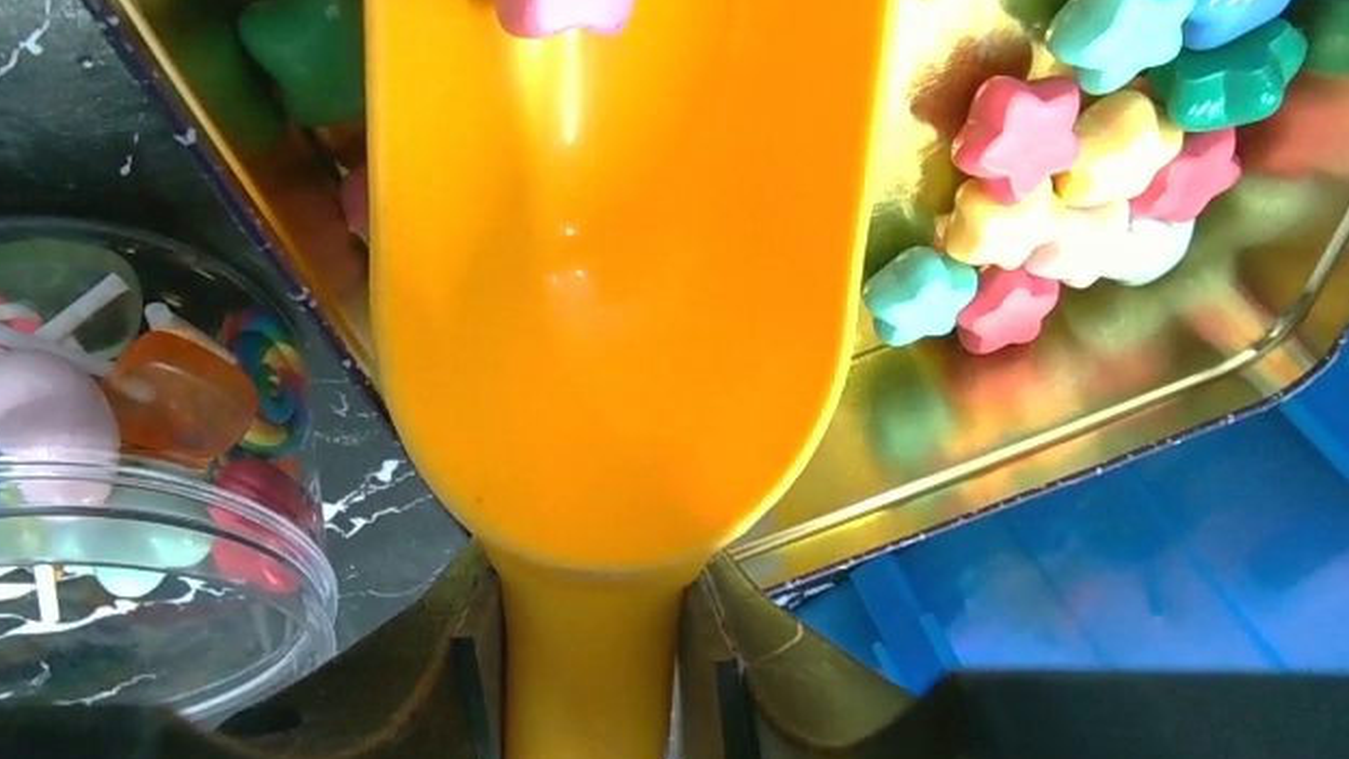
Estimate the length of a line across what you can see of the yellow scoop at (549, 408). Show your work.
Real size ≈ 5.6 cm
Endpoints: (392, 408), (831, 408)
Apparent size = 831 - 392 = 439 px
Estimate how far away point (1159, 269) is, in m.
0.21
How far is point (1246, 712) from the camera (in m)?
0.04
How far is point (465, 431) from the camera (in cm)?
12.1
